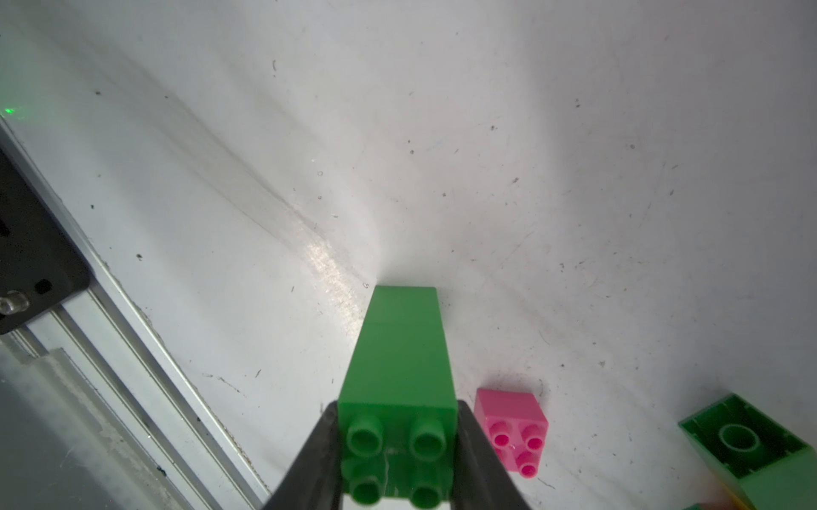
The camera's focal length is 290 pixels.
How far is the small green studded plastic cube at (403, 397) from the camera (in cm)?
7.8
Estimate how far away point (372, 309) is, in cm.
12.3
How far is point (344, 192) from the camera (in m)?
0.135
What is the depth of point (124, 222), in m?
0.146
